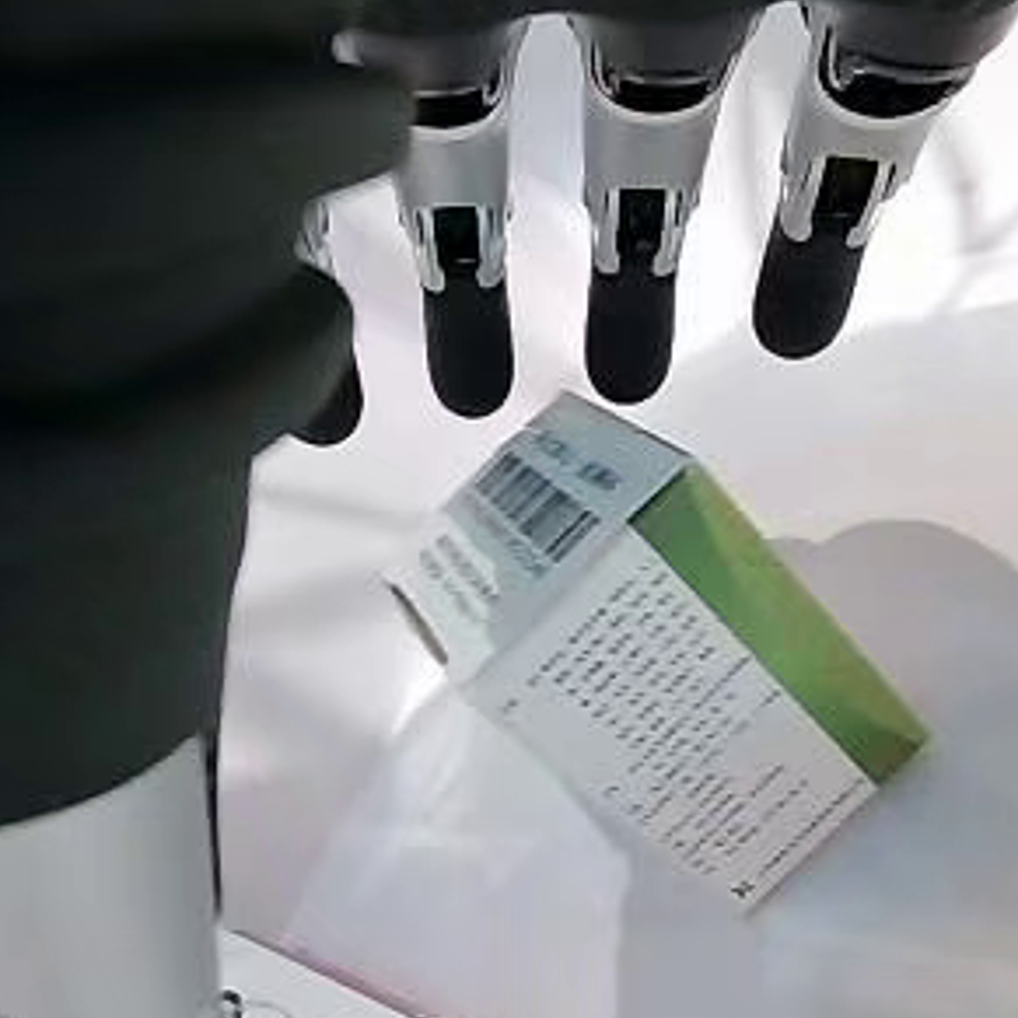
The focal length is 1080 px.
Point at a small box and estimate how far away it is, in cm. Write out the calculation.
Position in the image: (592, 589)
Edges: (547, 760), (765, 542)
Size in pixels = √((765 - 547)² + (760 - 542)²) = 308 px
True size ≈ 3.9 cm
Distance = focal length × true size / size in pixels = 1080 × 3.9 / 308 = 13.7 cm
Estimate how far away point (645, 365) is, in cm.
14.9
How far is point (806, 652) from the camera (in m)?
0.147
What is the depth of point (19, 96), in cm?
4.5
